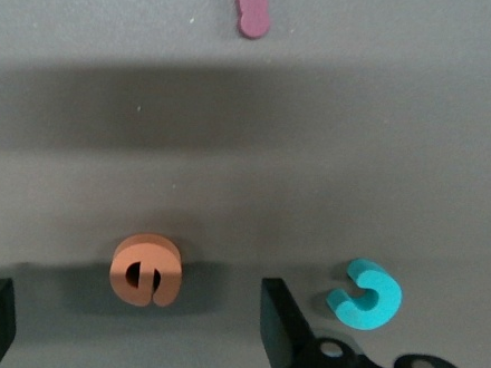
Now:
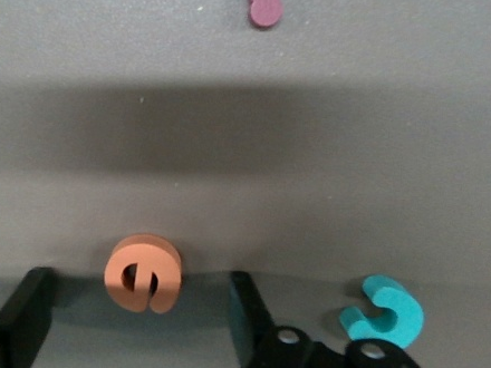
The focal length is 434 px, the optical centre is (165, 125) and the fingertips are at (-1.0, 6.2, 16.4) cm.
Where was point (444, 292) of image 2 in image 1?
[419, 269]
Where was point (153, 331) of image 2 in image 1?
[151, 315]
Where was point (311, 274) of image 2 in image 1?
[301, 260]
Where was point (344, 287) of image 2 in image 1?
[330, 271]
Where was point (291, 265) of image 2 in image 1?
[282, 252]
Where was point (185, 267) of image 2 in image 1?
[184, 257]
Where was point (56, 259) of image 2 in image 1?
[54, 247]
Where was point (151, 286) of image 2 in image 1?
[154, 282]
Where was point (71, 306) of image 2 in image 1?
[71, 294]
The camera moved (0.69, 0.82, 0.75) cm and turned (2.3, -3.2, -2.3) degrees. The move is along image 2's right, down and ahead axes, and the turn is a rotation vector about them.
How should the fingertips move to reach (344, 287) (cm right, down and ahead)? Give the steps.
In image 1: (330, 271)
Lens distortion: small
Corrected for the turn = (330, 271) rotated by (-2.3, 3.2, 2.3) degrees = (354, 302)
Shift in y = 302 - 287 = 15 px
Pixels from centre = 302 - 125 = 177 px
Depth = (focal length * move down - pixels from centre * move ahead) / shift = (434 * 0.82 - 177 * 0.75) / 15 = (355.88 - 132.75) / 15 = 223.13 / 15 = 14.9 cm
Right of the camera = (x - centre x) * depth / focal length = (344 - 165) * 14.9 / 434 = 6.1 cm
Down from the camera = (y - centre y) * depth / focal length = (287 - 125) * 14.9 / 434 = 5.6 cm
Offset = (right, down, depth) - fingertips = (6.1, 5.6, 14.9) - (-1.0, 6.2, 16.4) = (7.1, -0.6, -1.5) cm
Is that point where the fingertips would close? no
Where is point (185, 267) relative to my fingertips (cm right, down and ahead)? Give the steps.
In image 1: (184, 257)
Lens distortion: small
Corrected for the turn = (184, 257) rotated by (-2.3, 3.2, 2.3) degrees = (203, 278)
Shift in x = 203 - 185 = 18 px
Pixels from centre = 203 - 165 = 38 px
Depth = (focal length * move right - pixels from centre * move ahead) / shift = (434 * 0.69 - 38 * 0.75) / 18 = (299.46 - 28.5) / 18 = 270.96 / 18 = 15.1 cm
Right of the camera = (x - centre x) * depth / focal length = (185 - 165) * 15.1 / 434 = 0.7 cm
Down from the camera = (y - centre y) * depth / focal length = (267 - 125) * 15.1 / 434 = 4.9 cm
Offset = (right, down, depth) - fingertips = (0.7, 4.9, 15.1) - (-1.0, 6.2, 16.4) = (1.7, -1.3, -1.3) cm
Is that point where the fingertips would close? maybe
